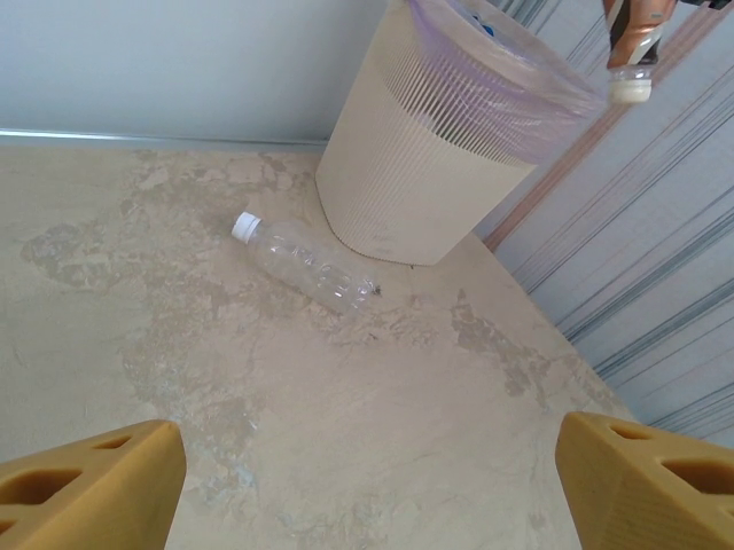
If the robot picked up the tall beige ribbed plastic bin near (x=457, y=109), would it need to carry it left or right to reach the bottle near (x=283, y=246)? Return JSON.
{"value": "left"}

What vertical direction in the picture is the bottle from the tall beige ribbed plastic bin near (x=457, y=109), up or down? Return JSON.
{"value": "down"}

